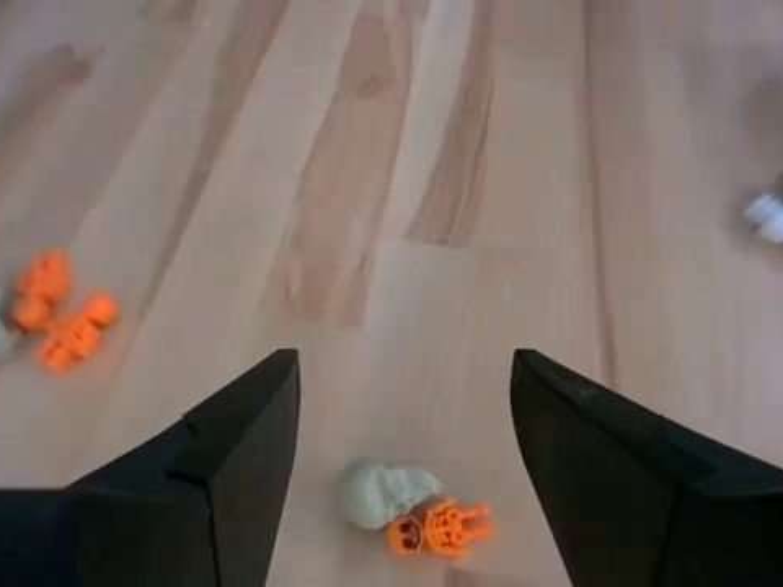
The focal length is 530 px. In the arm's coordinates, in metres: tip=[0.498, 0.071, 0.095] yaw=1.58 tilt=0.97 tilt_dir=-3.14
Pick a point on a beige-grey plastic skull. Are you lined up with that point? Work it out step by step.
Beige-grey plastic skull: at (382, 491)
Going straight down, the gripper lands at: (397, 482)
Error right in the image ≈ -0.005 m
Error up in the image ≈ -0.003 m
Image right, in the arm's axes = (cos(yaw), sin(yaw)) = (cos(1.58), sin(1.58)) = (-0.009, 1.000)
Image up, in the arm's axes = (-sin(yaw), cos(yaw)) = (-1.000, -0.009)
Move = error right · image right + error up · image up = -0.005 · (-0.009, 1.000) + (-0.003) · (-1.000, -0.009) = (0.003, -0.005) m
New position = tip + move = (0.498, 0.071) + (0.003, -0.005) = (0.501, 0.066) m
Distance to move = √(0.003² + (-0.005)²) = 0.006 m
Lined up (within 0.02 m)? 0.006 < 0.02, so yes
